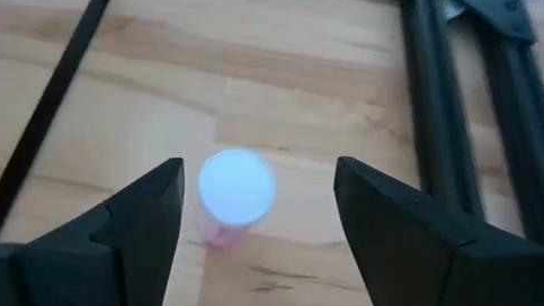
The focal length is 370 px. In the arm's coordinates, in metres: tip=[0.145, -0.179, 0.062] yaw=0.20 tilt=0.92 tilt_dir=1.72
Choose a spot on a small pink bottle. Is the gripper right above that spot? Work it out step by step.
Small pink bottle: pixel (234, 186)
Spot straight below the gripper: (254, 194)
Gap right in the image ≈ -0.007 m
Gap up in the image ≈ 0.002 m
Image right, in the arm's axes = (cos(yaw), sin(yaw)) = (cos(0.20), sin(0.20)) = (0.980, 0.199)
Image up, in the arm's axes = (-sin(yaw), cos(yaw)) = (-0.199, 0.980)
Move = gap right * image right + gap up * image up = -0.007 * (0.980, 0.199) + 0.002 * (-0.199, 0.980) = (-0.007, 0.001) m
New position = tip + move = (0.145, -0.179) + (-0.007, 0.001) = (0.138, -0.178) m
Distance to move = sqrt((-0.007)^2 + 0.001^2) = 0.007 m
Lined up (within 0.02 m)? 0.007 < 0.02, so yes
